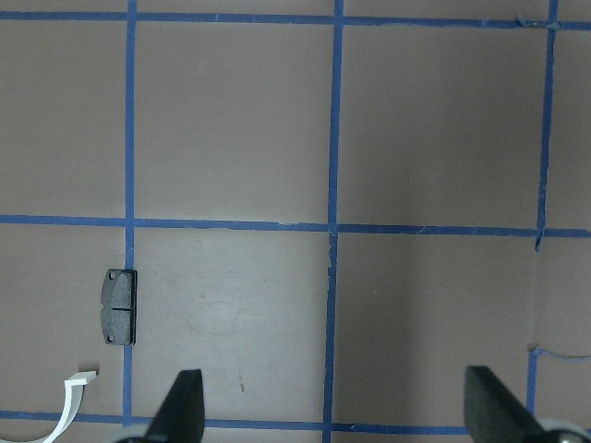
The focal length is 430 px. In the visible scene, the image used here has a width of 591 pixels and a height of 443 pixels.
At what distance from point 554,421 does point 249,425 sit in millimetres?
365

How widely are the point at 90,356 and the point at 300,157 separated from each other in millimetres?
346

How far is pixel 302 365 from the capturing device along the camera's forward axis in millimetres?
511

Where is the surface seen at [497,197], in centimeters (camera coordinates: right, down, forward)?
(23.3, -3.0, 50.0)

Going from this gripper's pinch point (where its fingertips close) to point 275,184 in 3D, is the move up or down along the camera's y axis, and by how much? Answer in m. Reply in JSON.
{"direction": "up", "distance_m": 0.103}

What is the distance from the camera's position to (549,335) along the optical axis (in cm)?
50.6

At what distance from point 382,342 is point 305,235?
15.7 cm

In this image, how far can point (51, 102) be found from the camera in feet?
1.65

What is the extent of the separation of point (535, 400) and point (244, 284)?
0.37 metres

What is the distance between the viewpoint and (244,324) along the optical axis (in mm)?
510

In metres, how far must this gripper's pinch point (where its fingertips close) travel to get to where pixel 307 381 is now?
0.38

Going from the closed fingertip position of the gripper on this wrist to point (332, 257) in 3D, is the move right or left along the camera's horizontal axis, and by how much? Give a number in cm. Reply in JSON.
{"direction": "right", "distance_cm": 2.9}

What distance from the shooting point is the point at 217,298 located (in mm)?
509

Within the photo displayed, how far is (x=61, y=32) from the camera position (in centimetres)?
49.9

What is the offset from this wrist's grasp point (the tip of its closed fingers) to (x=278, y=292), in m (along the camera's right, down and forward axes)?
(-0.036, 0.024, 0.348)

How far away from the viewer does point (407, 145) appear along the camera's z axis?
499 mm

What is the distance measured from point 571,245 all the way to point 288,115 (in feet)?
1.20

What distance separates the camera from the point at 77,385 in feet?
1.63

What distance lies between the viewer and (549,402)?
509 mm

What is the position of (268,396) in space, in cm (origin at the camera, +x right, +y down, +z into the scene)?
(-3.6, 20.8, 51.3)

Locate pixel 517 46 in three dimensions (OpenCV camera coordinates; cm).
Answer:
(25.4, -20.4, 49.3)

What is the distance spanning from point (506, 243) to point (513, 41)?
0.768ft
